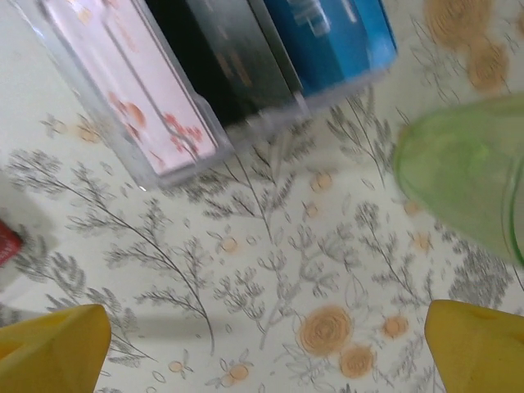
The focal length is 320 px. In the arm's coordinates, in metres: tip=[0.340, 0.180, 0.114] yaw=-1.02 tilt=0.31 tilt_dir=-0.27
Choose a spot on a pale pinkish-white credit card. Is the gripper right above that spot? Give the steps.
Pale pinkish-white credit card: pixel (108, 33)
Spot straight below the gripper: (227, 219)
Offset right in the image ≈ -0.047 m
Offset up in the image ≈ 0.092 m
Image right, in the arm's axes = (cos(yaw), sin(yaw)) = (cos(-1.02), sin(-1.02)) = (0.523, -0.852)
Image up, in the arm's axes = (-sin(yaw), cos(yaw)) = (0.852, 0.523)
Move = offset right · image right + offset up · image up = -0.047 · (0.523, -0.852) + 0.092 · (0.852, 0.523) = (0.054, 0.088) m
Goal = tip + move = (0.340, 0.180) + (0.054, 0.088) = (0.394, 0.268) m
Length of the move = √(0.054² + 0.088²) = 0.103 m
Lined up (within 0.02 m)? 0.103 ≥ 0.02, so no
